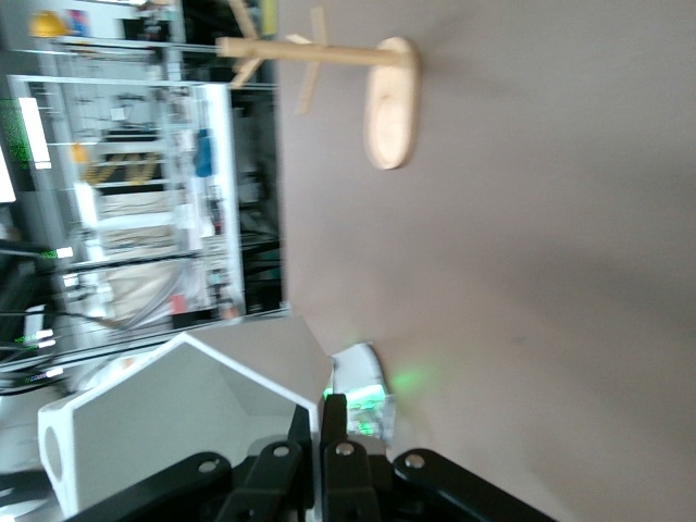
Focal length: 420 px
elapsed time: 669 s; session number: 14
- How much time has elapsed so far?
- 669 s
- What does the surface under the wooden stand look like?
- A plain, smooth greyish surface
- Looking at this photo, what's the depth of the rack @ (327, 52)? (Unit: inches) Use a full sentence.
- The camera's distance to the rack @ (327, 52) comes out to 23.9 inches.
- How distant is the rack @ (327, 52) from the point at (506, 464)? (Unit: inches) Use a full sentence.
- Going straight from the point at (506, 464) to the rack @ (327, 52) covers 26.5 inches.
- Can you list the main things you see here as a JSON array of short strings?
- ["wooden stand with pegs", "white faceted container", "black gripper", "shiny object with green light", "metal frame shelving", "cables", "yellow helmet-like object"]
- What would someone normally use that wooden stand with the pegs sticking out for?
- It is normally used for hanging mugs or cups.
